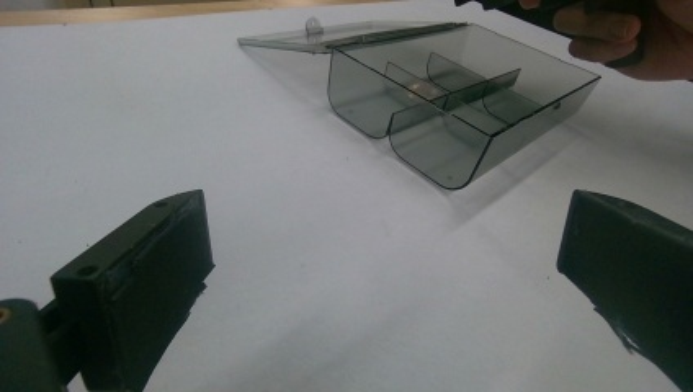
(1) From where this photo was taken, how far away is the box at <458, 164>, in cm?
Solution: Approximately 19.7 cm.
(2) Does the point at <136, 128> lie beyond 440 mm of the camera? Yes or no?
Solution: No.
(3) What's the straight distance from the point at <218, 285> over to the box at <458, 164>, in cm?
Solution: Approximately 13.7 cm.
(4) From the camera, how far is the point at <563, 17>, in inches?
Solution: Approximately 10.6 in.
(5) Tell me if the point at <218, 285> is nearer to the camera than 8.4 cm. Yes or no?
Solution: No.
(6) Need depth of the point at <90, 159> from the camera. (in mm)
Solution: Approximately 184 mm.
